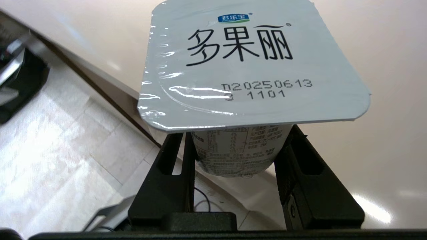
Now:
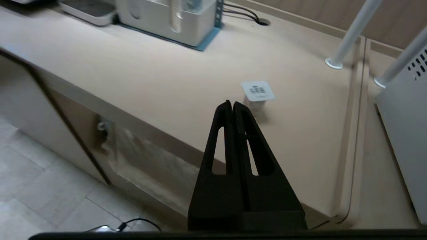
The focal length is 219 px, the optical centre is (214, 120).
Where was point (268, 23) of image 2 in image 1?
out of view
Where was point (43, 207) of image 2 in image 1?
[111, 166]
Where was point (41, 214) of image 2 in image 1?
[110, 172]
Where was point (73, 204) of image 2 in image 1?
[134, 165]
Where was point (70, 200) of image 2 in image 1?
[131, 161]
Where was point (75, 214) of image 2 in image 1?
[136, 175]
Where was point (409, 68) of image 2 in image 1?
out of view
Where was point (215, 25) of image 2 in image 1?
out of view
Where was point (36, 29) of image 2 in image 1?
out of view
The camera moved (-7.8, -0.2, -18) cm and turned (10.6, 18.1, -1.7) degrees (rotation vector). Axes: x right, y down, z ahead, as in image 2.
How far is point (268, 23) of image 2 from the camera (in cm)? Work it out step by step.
In image 1: out of view, so can't triangulate
Depth: about 80.6 cm
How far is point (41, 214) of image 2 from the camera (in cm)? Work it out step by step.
In image 1: (110, 172)
Lens distortion: small
Without the rotation = (110, 172) rotated by (-10.6, -18.1, 1.7) degrees = (-10, 232)
Parallax in x = -10 - 41 = -51 px
Pixels from centre = -10 - 214 = -224 px
Depth = (focal length * move right - pixels from centre * move ahead) / parallax = (219 * (-7.8) - (-224) * (-18)) / (-51) = (-1708.2 - 4032) / (-51) = -5740.2 / (-51) = 112.6 cm
